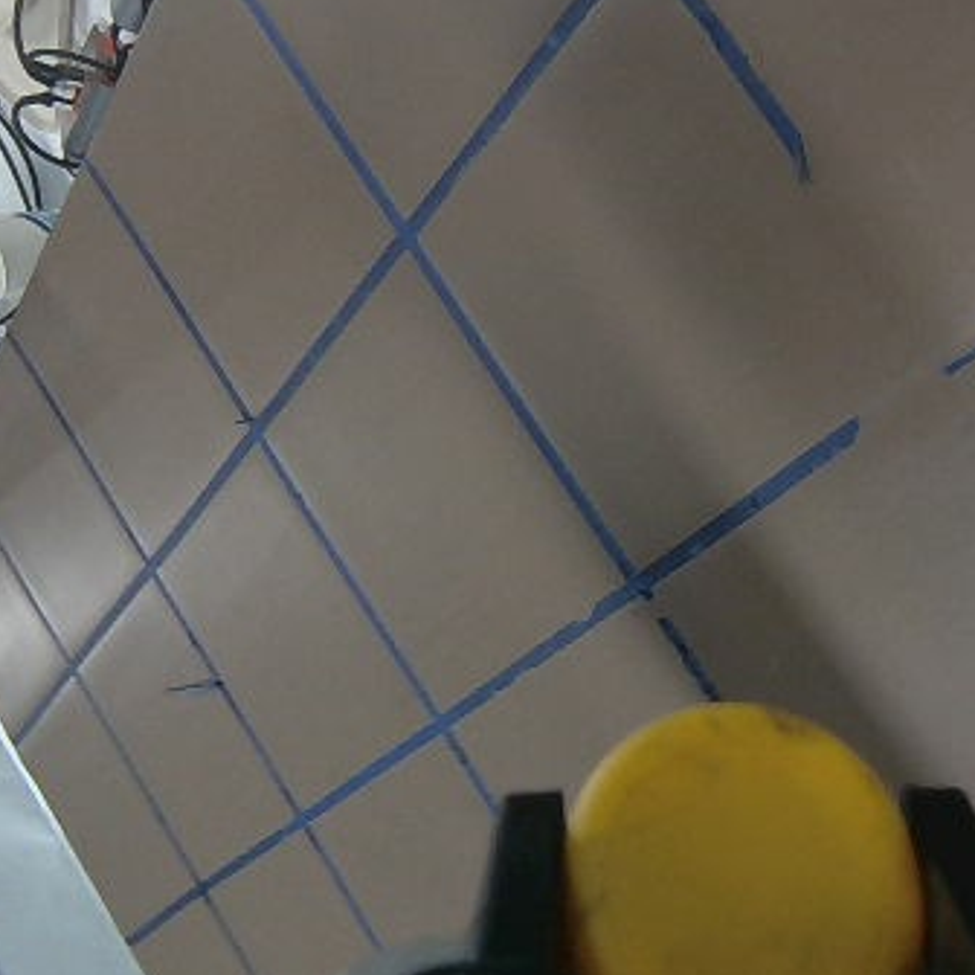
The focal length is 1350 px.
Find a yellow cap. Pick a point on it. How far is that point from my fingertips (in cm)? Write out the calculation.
Where the fingertips would meet: pixel (731, 874), depth ≈ 16.0 cm
Yellow cap: pixel (747, 889), depth ≈ 13.1 cm
Ahead = object depth - fingertip depth = 13.1 - 16.0 = -2.9 cm
Right of the fingertips ≈ -0.1 cm
Down from the fingertips ≈ -0.9 cm
Distance = √(ahead² + right² + down²) = √((-2.9)² + (-0.1)² + (-0.9)²) = 3.0 cm
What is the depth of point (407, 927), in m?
1.025
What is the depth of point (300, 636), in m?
0.988
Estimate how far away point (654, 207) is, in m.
0.652
